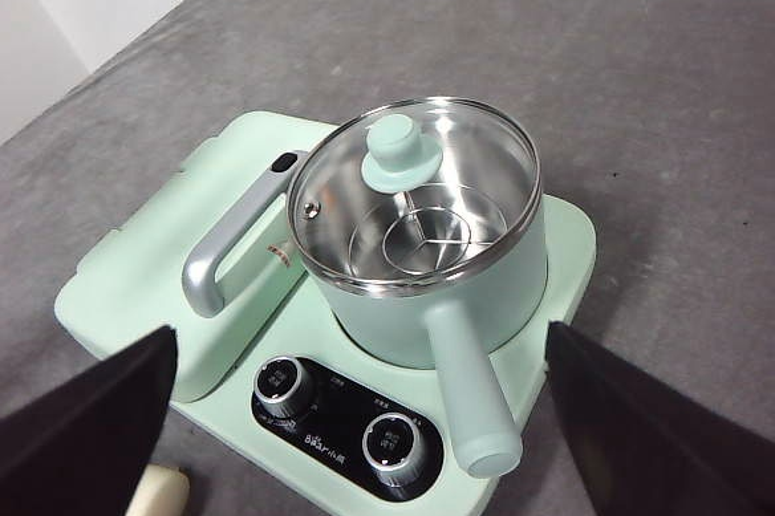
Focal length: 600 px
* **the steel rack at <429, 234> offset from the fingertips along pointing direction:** 24.3 cm.
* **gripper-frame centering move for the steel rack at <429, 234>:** Right by 4.3 cm, down by 8.6 cm.
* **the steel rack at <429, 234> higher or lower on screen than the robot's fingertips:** Higher.
